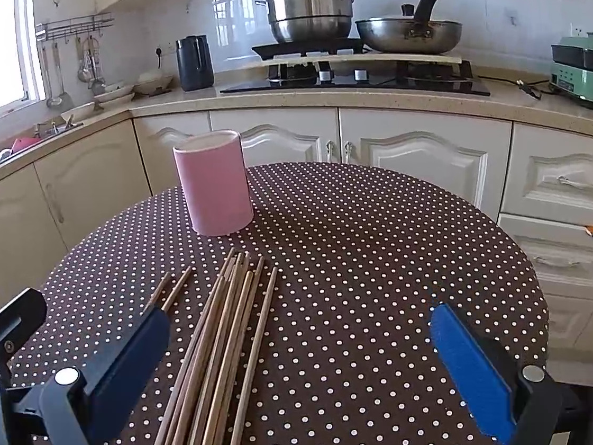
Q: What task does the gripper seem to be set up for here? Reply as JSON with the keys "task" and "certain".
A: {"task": "possibly picking up the sticks and putting them in the cup", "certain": false}
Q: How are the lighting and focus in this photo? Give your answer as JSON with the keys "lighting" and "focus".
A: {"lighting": "bright indoor light, with a bright window at the left", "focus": "mostly clear, a little soft"}
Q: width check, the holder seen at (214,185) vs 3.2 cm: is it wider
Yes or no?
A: Yes
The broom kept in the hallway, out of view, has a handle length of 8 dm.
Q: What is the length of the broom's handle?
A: 8 dm
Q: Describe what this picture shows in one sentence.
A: A gripper with blue pads reaches over a round table in a kitchen, where a pink cup and a bunch of thin wooden sticks rest on a dark polka-dot covering.
